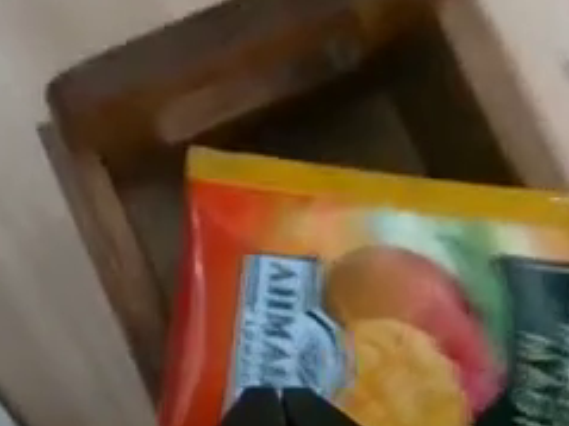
camera-to-spot at pixel x=324, y=229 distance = 12.5cm
direct distance the spot at pixel x=472, y=377–the spot at pixel x=160, y=48 = 7.0cm
sensor-to-spot at pixel x=472, y=377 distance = 12.3cm
